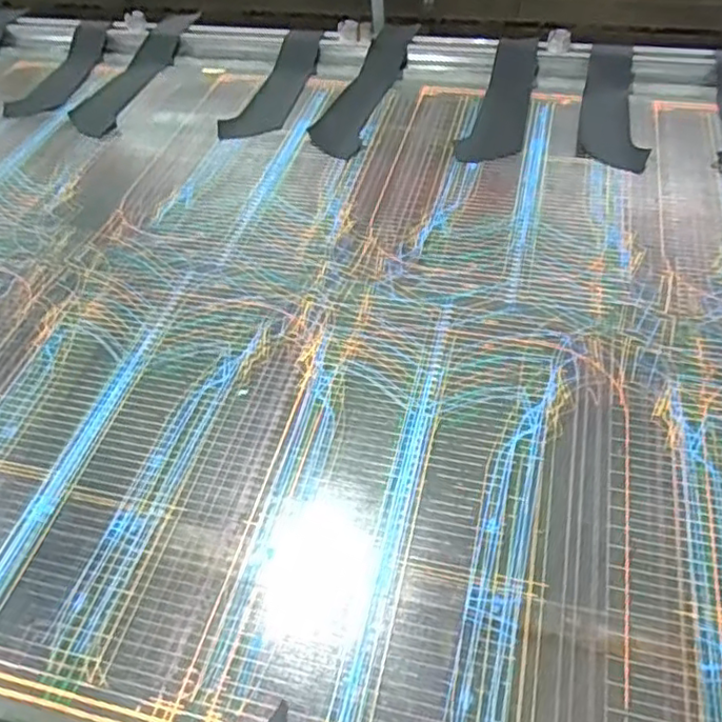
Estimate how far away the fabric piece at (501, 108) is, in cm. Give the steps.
Edges: (534, 39), (481, 161)
Actual size ≈ 22.3 cm
Size in pixels = √((534 - 481)² + (161 - 39)²) = 133 px
Focal length ≈ 650 px
Depth = focal length × actual size / size in pixels = 650 × 22.3 / 133 = 109.0 cm
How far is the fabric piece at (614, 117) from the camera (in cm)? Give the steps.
Edges: (623, 46), (612, 167)
Actual size ≈ 19.7 cm
Size in pixels = √((623 - 612)² + (167 - 46)²) = 121 px
Depth = focal length × actual size / size in pixels = 650 × 19.7 / 121 = 105.8 cm
